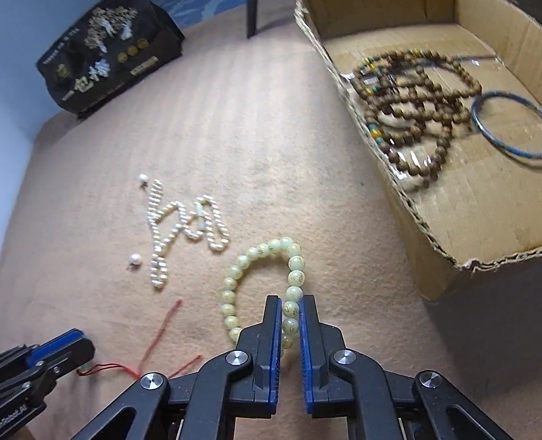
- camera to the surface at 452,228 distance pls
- 11.7 cm.
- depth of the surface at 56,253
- 25.4 cm.
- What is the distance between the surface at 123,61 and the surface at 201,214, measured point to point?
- 32.4 cm.
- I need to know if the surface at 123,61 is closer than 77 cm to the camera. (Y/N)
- Y.
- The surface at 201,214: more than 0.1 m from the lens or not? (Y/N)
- Y.
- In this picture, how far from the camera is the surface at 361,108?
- 16.5 cm.
